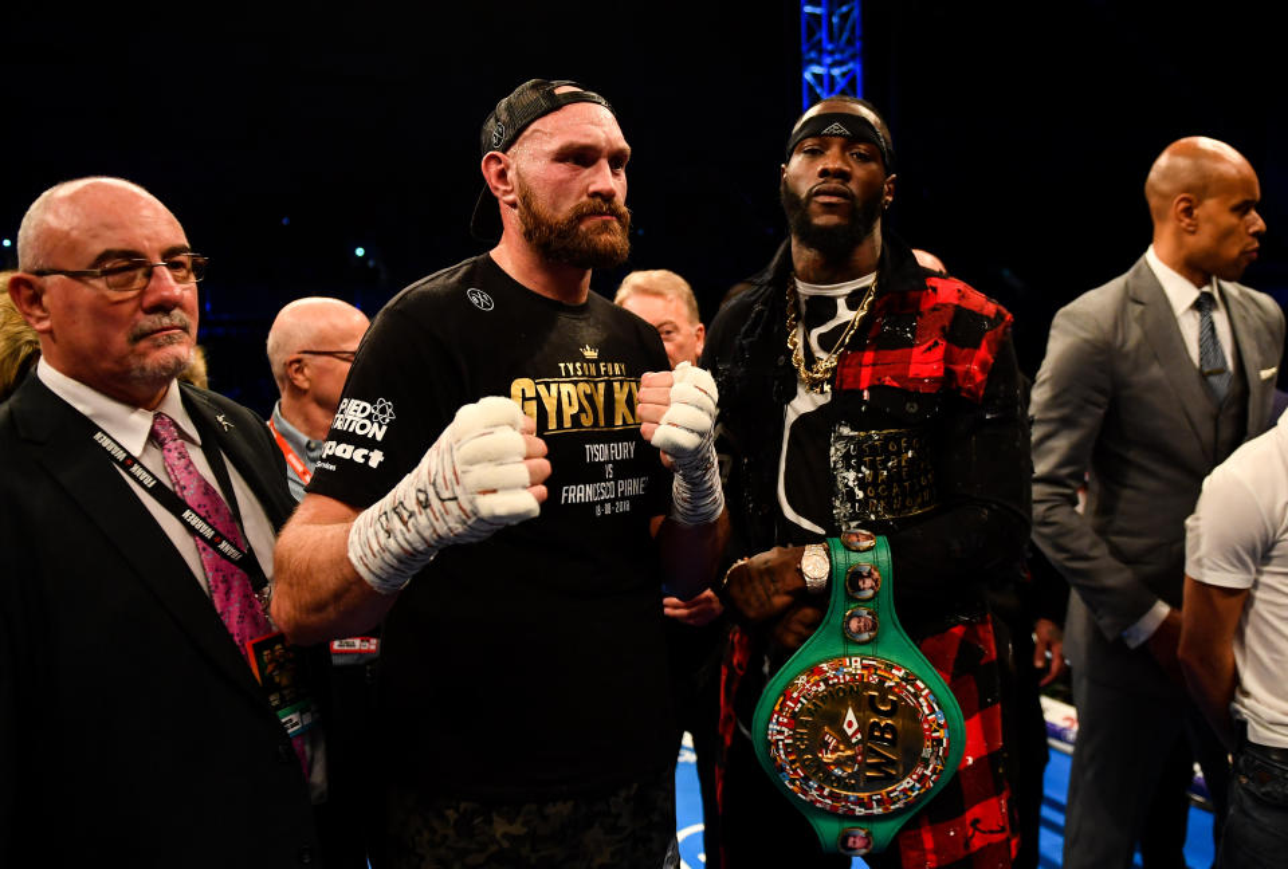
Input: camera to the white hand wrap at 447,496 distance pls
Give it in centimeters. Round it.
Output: Its depth is about 108 centimeters.
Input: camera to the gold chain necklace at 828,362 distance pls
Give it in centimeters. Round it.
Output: Its depth is about 161 centimeters.
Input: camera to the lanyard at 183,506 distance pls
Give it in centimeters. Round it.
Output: Its depth is about 134 centimeters.
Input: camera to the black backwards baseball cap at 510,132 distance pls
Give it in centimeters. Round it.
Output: Its depth is about 140 centimeters.
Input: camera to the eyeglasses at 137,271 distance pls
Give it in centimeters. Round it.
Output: Its depth is about 133 centimeters.
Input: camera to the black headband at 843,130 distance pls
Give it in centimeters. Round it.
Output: Its depth is about 163 centimeters.
